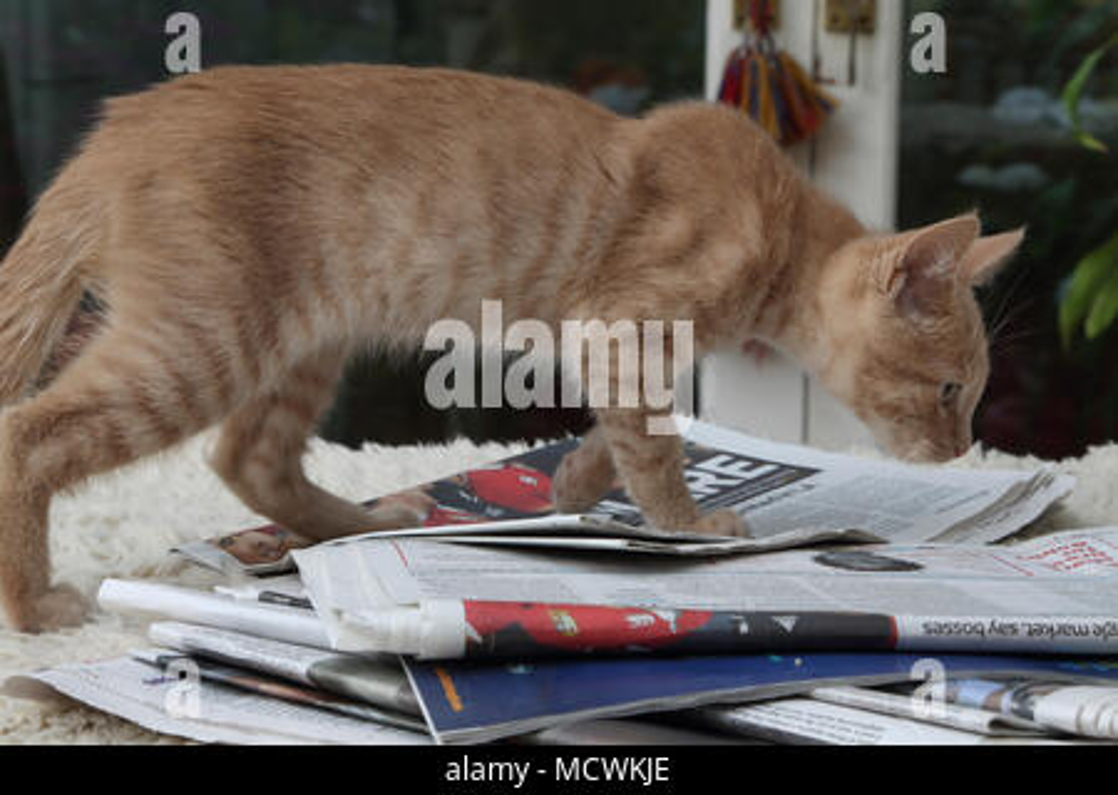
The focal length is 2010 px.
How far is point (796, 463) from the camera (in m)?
0.807
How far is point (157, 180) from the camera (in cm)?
68.1
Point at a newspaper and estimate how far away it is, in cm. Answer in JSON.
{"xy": [714, 483], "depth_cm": 79.7}
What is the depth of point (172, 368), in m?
0.672
